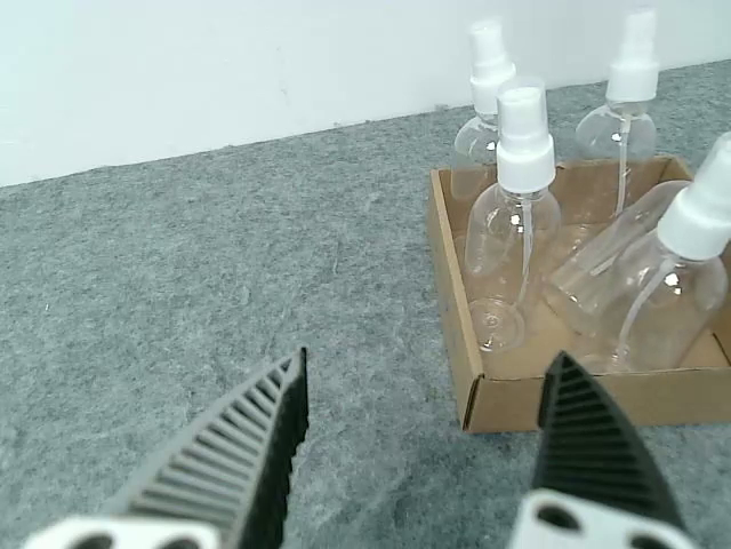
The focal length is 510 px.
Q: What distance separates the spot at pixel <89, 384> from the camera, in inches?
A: Approximately 13.5 in.
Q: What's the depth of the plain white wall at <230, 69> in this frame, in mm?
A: Approximately 516 mm.
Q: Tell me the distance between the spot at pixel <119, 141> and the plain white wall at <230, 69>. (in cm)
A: Approximately 14.2 cm.
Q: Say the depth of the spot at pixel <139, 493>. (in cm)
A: Approximately 8.0 cm.
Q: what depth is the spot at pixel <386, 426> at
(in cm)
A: Approximately 30.0 cm.
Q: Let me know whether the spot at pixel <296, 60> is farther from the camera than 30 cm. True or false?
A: True.
